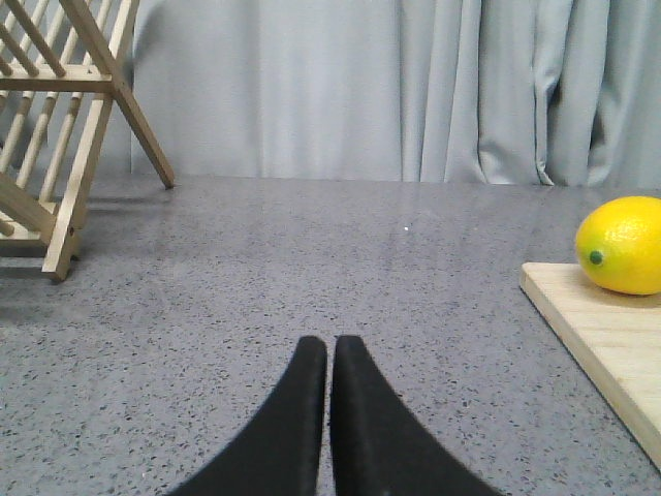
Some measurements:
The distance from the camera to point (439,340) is 322mm.
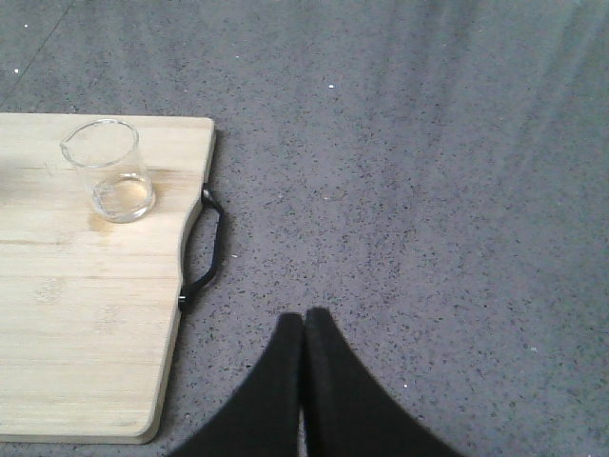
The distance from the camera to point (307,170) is 411mm.
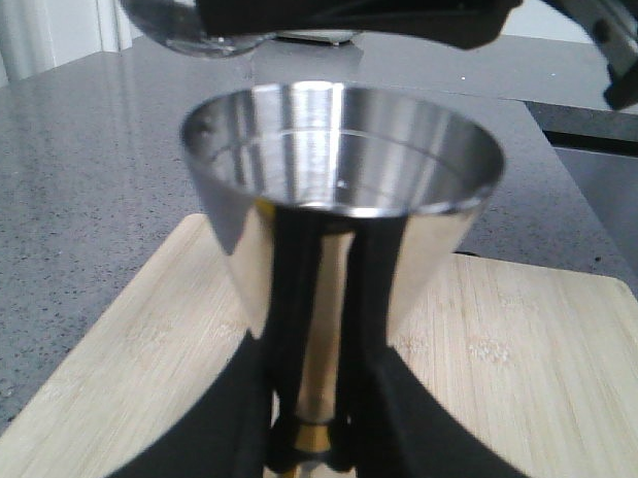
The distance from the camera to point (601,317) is 278mm.
